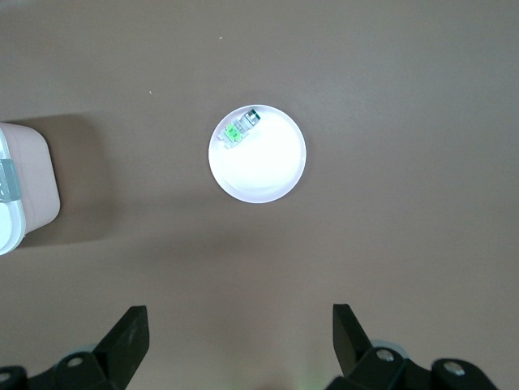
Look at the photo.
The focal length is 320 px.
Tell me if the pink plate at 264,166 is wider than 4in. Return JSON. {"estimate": true}
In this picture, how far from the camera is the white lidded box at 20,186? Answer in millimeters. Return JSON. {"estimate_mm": 509}
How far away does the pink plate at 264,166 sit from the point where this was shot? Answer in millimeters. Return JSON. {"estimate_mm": 613}
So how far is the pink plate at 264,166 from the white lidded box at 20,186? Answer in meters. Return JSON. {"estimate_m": 0.416}
